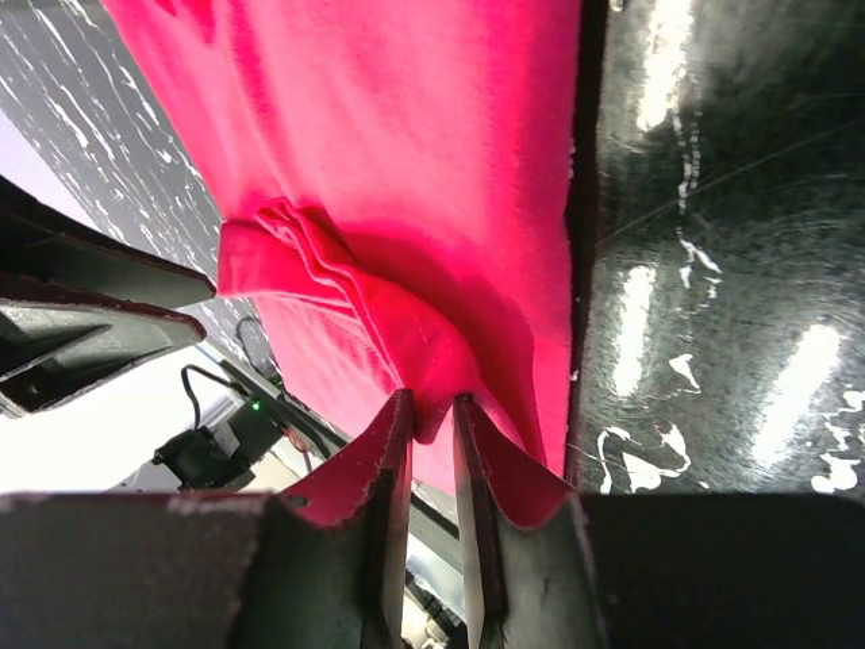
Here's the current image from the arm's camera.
Input: tool tip to the crimson cloth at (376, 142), distance please
Give it in mm. No need to be exact. Don't use digits.
Output: Seventy millimetres.
